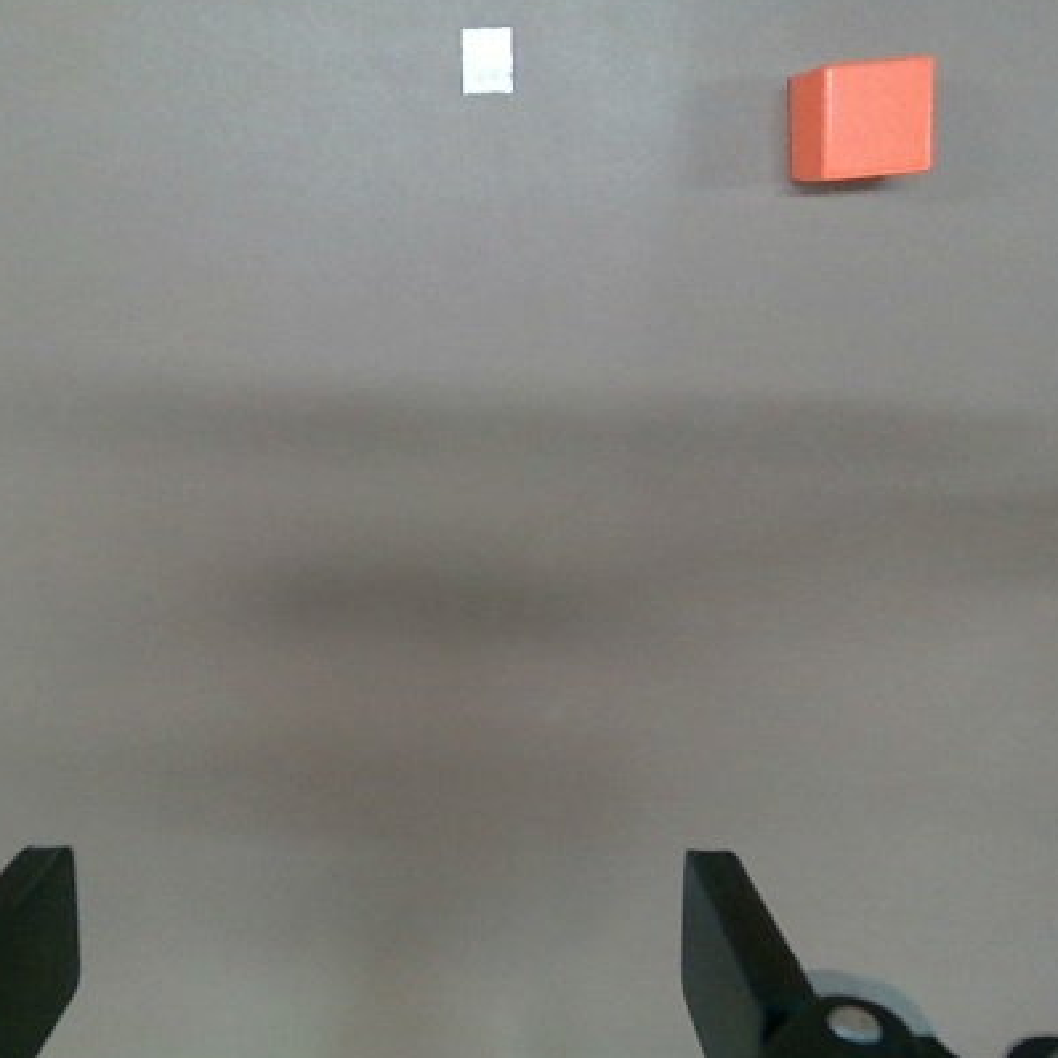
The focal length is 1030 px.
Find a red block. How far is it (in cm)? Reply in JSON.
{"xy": [859, 115], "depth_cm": 45.8}
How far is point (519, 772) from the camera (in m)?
0.597
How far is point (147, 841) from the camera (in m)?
0.610
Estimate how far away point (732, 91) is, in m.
0.495
